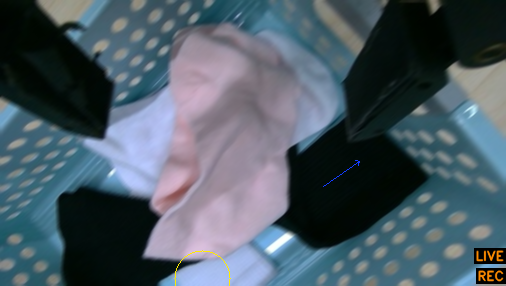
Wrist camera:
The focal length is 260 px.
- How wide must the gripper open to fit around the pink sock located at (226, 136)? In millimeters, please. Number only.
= 73
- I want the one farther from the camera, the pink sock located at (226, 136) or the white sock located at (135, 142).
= white sock
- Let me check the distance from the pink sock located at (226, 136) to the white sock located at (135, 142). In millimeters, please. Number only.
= 68
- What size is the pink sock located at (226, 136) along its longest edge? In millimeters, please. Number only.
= 145
